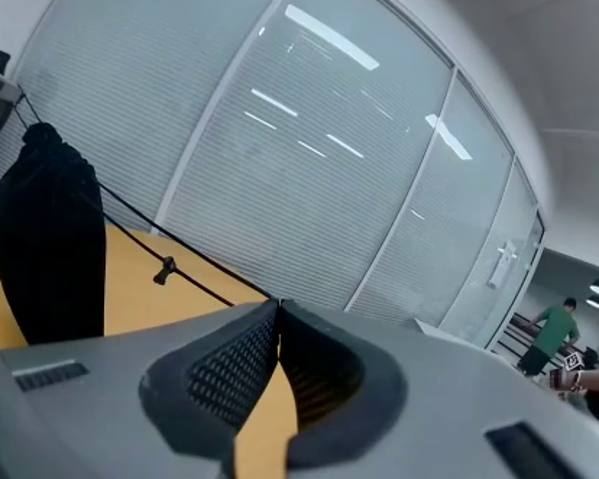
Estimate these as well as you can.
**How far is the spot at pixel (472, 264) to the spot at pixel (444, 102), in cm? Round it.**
133

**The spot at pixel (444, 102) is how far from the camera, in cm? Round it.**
103

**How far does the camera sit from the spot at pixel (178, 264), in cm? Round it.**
74

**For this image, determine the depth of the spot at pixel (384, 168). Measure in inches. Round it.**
41

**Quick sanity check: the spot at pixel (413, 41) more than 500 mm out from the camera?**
Yes.

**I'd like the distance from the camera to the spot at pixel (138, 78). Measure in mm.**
590

